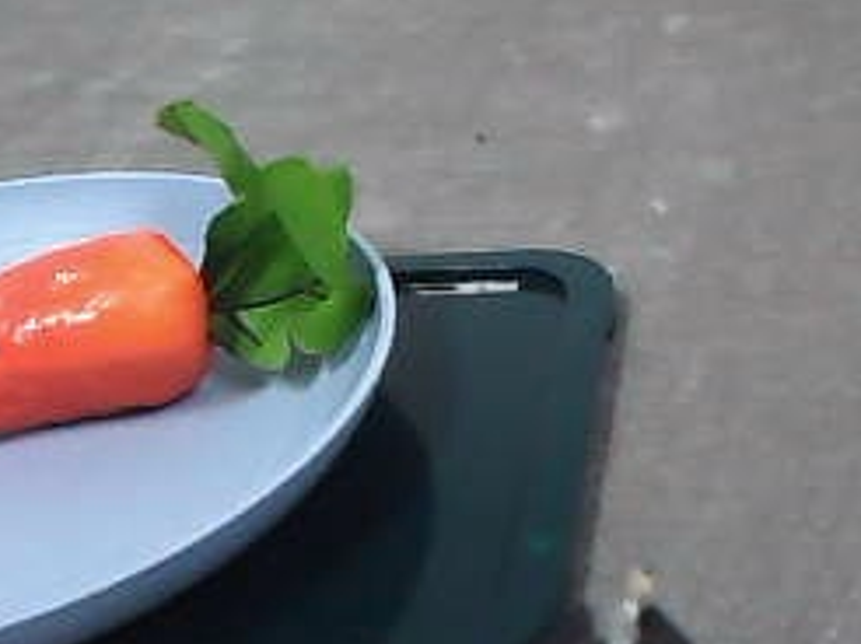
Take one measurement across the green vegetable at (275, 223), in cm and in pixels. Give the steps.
Actual size ≈ 3.4 cm
Endpoints: (204, 242), (347, 205)
Size in the image = √((347 - 204)² + (242 - 205)²) = 148 px
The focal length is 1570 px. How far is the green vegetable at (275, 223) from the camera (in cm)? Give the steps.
Depth = focal length × actual size / size in the image = 1570 × 3.4 / 148 = 36.1 cm
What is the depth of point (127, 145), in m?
0.524
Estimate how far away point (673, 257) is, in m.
0.433
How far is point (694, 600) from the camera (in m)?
0.317
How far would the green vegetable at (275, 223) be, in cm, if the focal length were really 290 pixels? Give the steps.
Depth = focal length × actual size / size in the image = 290 × 3.4 / 148 = 6.7 cm
